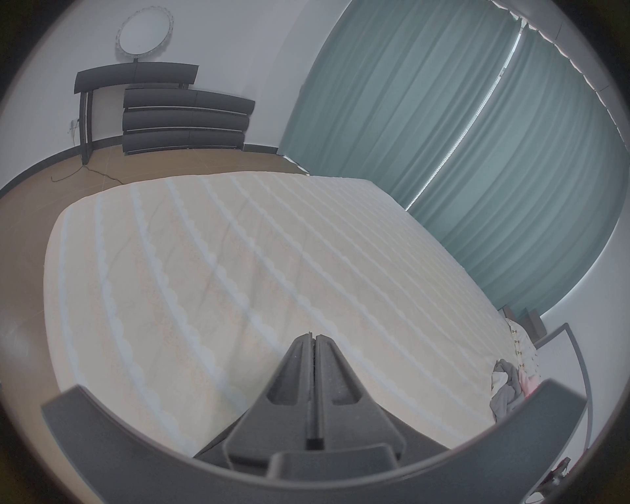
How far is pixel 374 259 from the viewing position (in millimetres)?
433

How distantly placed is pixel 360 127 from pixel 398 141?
383mm

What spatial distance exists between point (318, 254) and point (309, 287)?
0.289 ft

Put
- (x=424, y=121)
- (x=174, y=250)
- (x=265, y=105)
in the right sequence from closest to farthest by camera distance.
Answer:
(x=174, y=250) → (x=424, y=121) → (x=265, y=105)

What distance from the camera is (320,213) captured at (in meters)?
0.472

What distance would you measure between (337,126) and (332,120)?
3.46 inches

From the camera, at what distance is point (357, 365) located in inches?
8.63

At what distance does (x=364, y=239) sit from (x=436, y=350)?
1.131 ft

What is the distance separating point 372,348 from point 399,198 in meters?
1.409

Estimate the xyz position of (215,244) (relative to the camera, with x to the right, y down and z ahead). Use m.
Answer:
(-0.161, -0.012, 0.252)

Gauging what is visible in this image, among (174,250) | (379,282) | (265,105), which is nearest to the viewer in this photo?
(174,250)

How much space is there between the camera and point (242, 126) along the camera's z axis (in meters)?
1.427

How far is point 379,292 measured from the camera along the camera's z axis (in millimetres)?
350

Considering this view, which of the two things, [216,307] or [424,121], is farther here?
[424,121]

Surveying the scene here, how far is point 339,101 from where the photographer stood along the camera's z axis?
1.315m

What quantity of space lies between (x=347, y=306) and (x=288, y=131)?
86.17 inches

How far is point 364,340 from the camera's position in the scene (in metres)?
0.254

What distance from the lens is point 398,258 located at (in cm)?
50.7

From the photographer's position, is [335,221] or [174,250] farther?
[335,221]

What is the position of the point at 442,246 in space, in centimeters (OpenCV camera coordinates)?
(82.1, -3.4, 94.1)

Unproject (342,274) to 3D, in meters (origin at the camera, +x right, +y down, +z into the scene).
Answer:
(0.054, 0.045, 0.338)

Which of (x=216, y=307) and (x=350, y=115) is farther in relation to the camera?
(x=350, y=115)

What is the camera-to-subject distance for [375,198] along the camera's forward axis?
892 millimetres
